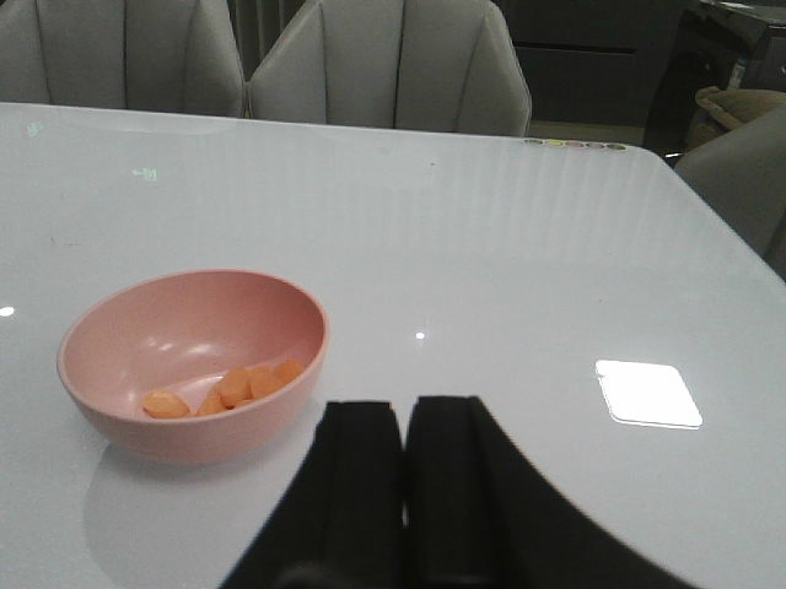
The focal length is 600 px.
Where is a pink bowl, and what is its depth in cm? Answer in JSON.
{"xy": [173, 331], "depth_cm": 37.0}
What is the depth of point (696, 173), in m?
0.74
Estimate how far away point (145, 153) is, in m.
0.72
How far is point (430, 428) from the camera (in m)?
0.09
